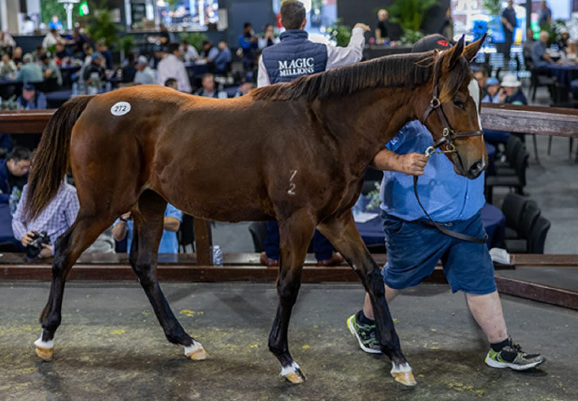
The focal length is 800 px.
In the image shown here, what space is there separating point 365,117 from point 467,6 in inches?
940

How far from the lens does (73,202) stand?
5.29 meters

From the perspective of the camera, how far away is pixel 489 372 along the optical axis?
3.55 metres

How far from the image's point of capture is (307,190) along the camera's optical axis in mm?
3346

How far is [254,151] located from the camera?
11.3ft

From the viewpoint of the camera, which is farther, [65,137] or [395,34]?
[395,34]

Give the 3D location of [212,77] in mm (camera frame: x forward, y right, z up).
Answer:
(13474, -1287, 2079)

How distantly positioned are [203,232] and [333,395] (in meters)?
1.76

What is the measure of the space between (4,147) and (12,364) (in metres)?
6.85

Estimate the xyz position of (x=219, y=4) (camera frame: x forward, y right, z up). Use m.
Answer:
(28.88, -2.52, 7.09)

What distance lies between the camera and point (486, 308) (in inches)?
139

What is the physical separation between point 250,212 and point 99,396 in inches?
40.6

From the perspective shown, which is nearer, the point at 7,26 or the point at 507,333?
the point at 507,333

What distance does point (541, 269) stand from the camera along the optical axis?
484cm

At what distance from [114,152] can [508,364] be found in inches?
80.1

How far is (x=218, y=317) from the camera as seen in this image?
4.34 metres

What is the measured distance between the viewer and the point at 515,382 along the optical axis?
344cm

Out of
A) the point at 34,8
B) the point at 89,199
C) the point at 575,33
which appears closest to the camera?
the point at 89,199

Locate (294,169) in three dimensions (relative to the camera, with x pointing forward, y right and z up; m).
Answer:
(3.35, 0.02, 0.13)

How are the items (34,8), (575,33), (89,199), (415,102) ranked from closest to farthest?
(415,102) < (89,199) < (575,33) < (34,8)

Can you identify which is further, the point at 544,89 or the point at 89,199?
the point at 544,89

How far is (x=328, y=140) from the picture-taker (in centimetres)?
336

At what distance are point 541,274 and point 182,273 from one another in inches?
85.1
